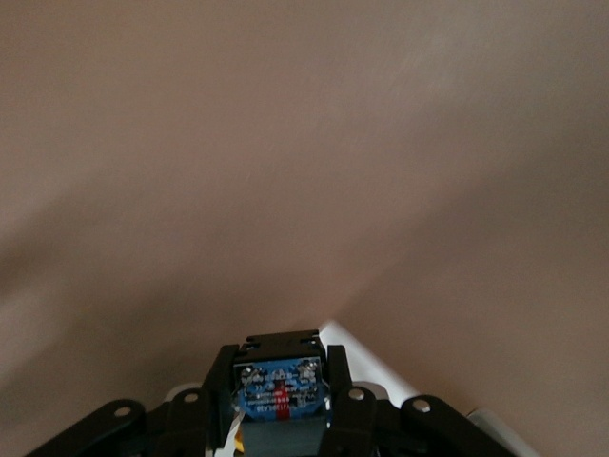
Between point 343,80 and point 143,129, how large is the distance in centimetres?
16.1

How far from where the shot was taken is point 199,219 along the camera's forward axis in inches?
11.52

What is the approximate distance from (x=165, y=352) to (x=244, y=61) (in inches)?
9.51

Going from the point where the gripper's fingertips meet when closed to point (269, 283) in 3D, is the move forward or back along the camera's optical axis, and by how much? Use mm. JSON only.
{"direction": "forward", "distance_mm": 135}

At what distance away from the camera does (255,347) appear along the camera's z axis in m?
0.153

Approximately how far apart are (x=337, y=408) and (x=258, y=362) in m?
0.039

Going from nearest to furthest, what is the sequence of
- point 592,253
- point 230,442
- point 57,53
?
point 230,442
point 57,53
point 592,253

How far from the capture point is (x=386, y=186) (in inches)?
11.55

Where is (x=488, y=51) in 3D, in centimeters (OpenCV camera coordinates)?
(14.2, -13.9, 28.5)

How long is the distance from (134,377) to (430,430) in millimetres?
281

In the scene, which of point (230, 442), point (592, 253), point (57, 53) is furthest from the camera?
point (592, 253)

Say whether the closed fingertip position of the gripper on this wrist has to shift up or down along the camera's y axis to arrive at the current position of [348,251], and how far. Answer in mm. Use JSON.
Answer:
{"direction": "up", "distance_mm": 42}

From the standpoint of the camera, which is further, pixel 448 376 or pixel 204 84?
pixel 448 376

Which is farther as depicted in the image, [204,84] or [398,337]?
[398,337]

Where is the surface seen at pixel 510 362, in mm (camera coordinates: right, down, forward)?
(173, 112, 311)

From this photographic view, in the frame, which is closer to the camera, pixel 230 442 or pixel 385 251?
pixel 230 442

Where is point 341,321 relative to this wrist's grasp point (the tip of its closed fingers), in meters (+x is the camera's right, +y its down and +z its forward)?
(0.039, 0.015, 0.140)

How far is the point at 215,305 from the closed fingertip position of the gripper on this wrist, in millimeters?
150

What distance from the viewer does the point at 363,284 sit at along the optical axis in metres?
0.301

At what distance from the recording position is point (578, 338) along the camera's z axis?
0.310m

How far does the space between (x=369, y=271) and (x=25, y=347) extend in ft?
0.950

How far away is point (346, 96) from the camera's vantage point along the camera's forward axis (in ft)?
0.937

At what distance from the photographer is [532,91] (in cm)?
28.8

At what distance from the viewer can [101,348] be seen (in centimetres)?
30.1

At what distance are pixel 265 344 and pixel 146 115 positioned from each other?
0.716 ft

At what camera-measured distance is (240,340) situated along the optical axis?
30.3 centimetres

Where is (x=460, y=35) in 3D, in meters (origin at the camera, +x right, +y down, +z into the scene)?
(0.119, -0.151, 0.283)
